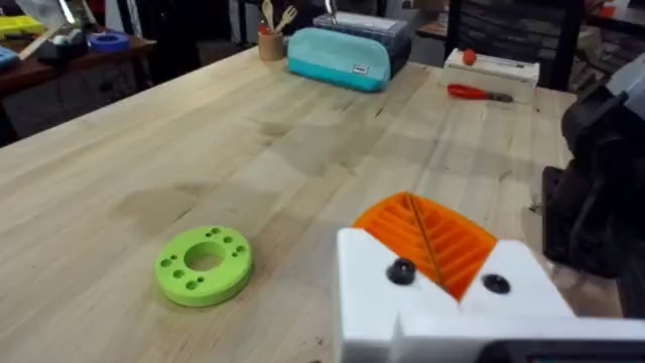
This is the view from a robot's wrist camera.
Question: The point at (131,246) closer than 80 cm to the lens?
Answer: yes

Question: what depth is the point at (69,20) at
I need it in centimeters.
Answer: about 126.8 cm

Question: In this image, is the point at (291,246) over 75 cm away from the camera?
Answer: no

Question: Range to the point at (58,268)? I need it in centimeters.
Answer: about 35.6 cm

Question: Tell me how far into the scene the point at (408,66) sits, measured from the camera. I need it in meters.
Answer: about 0.890 m

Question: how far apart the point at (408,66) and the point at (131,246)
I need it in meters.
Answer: about 0.742 m

